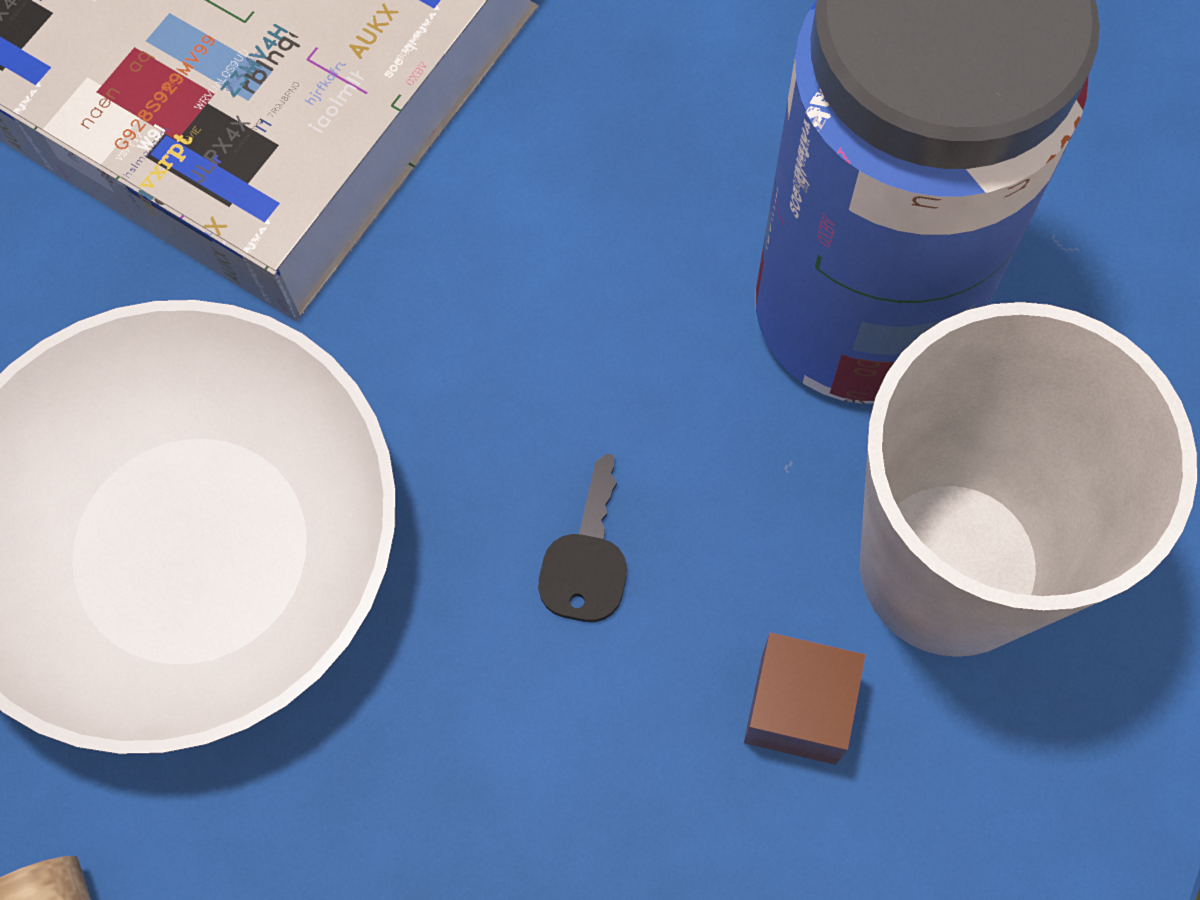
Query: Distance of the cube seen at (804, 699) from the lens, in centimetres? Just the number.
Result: 40.2
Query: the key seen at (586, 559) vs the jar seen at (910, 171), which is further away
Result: key
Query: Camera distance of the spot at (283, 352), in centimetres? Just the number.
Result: 43.2
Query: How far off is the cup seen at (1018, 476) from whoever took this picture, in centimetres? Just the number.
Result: 42.4
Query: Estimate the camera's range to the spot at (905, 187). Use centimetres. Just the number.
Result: 33.7
